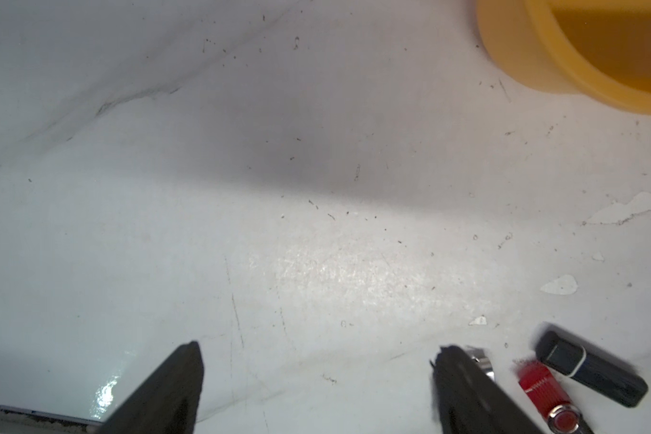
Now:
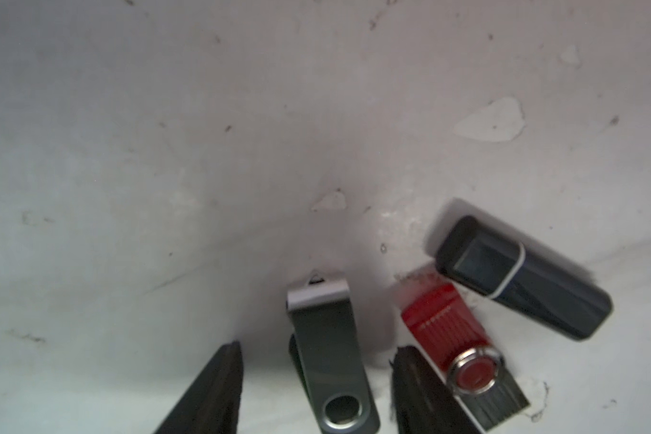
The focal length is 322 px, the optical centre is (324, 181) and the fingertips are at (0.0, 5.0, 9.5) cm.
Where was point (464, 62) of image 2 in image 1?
[543, 260]
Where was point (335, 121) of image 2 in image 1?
[482, 285]
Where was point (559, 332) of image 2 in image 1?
[616, 401]
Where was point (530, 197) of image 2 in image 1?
[587, 322]
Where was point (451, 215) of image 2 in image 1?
[542, 329]
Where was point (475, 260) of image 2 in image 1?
[558, 355]
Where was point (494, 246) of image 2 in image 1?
[568, 348]
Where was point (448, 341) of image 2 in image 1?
[547, 399]
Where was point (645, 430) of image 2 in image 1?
out of view
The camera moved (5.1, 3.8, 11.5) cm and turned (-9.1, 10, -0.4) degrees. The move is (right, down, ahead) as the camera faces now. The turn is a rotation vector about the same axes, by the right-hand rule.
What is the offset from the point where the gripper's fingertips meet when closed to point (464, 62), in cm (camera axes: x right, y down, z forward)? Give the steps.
Match in image 1: (543, 260)
Lens distortion: small, but non-square pixels can throw off triangulation
Depth by eye ≈ 7.7 cm
Right of the camera ≈ 3.4 cm
Down from the camera ≈ -2.7 cm
From the fingertips = (right, down, depth) − fingertips = (3.4, -2.7, 7.7) − (0.0, 5.0, 9.5) = (3.4, -7.7, -1.8) cm
Between the fingers? no
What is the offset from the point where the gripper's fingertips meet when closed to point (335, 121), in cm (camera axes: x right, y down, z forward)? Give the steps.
Match in image 1: (482, 285)
Lens distortion: small, but non-square pixels can throw off triangulation
Depth by eye ≈ 7.9 cm
Right of the camera = (x − centre x) × depth / focal length = (335 − 324) × 7.9 / 322 = 0.3 cm
Down from the camera = (y − centre y) × depth / focal length = (121 − 181) × 7.9 / 322 = -1.5 cm
From the fingertips = (right, down, depth) − fingertips = (0.3, -1.5, 7.9) − (0.0, 5.0, 9.5) = (0.3, -6.5, -1.6) cm
Between the fingers? no
